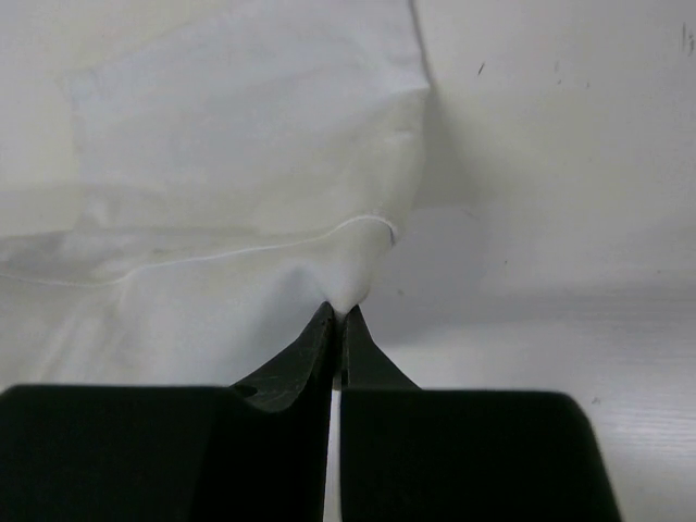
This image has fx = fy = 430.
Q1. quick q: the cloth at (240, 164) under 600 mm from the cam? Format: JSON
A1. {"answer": true}

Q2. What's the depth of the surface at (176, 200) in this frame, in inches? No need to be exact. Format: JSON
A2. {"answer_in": 14}

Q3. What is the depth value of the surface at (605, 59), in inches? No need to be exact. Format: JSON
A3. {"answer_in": 10}

